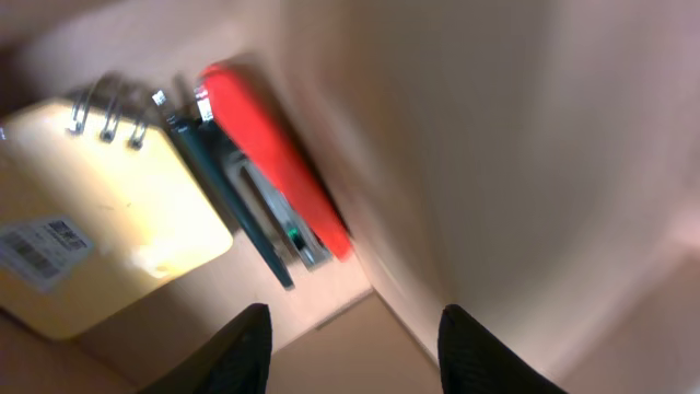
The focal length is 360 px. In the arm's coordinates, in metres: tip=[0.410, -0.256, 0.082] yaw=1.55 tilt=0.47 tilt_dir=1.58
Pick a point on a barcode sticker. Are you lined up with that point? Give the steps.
Barcode sticker: pixel (45, 244)
Where the gripper would land: (271, 205)
Gap right in the image ≈ -0.082 m
Gap up in the image ≈ -0.001 m
Image right, in the arm's axes = (cos(yaw), sin(yaw)) = (cos(1.55), sin(1.55)) = (0.021, 1.000)
Image up, in the arm's axes = (-sin(yaw), cos(yaw)) = (-1.000, 0.021)
Move = gap right × image right + gap up × image up = -0.082 × (0.021, 1.000) + (-0.001) × (-1.000, 0.021) = (-0.001, -0.082) m
Goal = tip + move = (0.410, -0.256) + (-0.001, -0.082) = (0.409, -0.338) m
Length of the move = √((-0.001)² + (-0.082)²) = 0.082 m
Lined up (within 0.02 m)? 0.082 ≥ 0.02, so no
